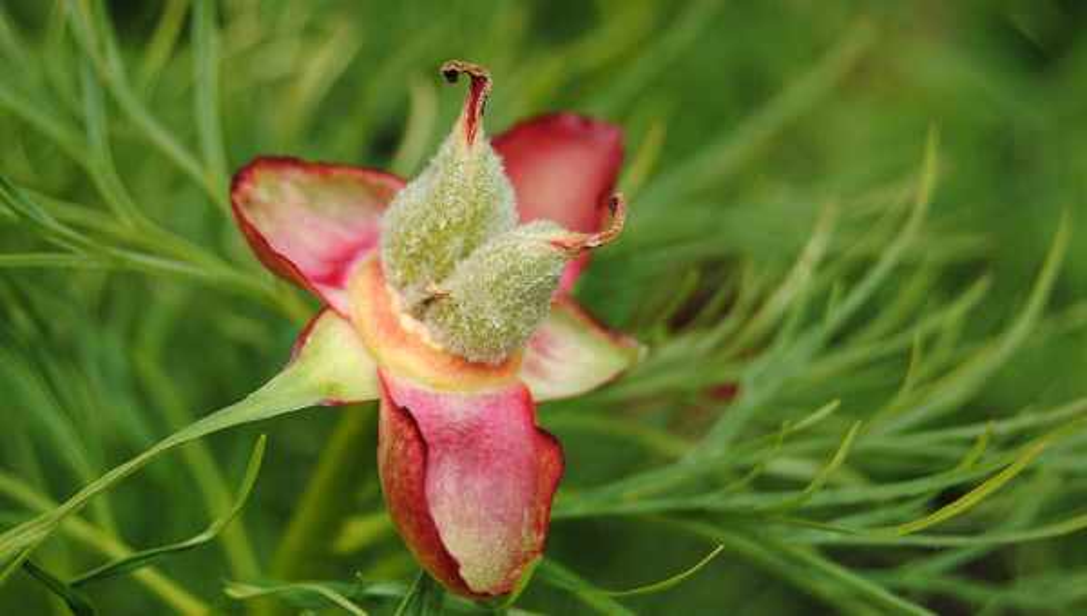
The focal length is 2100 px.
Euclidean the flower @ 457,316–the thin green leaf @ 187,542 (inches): 1.2
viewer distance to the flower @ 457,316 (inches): 7.2
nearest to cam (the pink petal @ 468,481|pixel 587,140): pink petal @ 468,481
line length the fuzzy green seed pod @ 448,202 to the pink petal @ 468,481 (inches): 1.0
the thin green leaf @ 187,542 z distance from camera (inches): 6.6
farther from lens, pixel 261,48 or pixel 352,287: pixel 261,48
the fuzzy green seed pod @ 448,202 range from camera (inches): 7.2
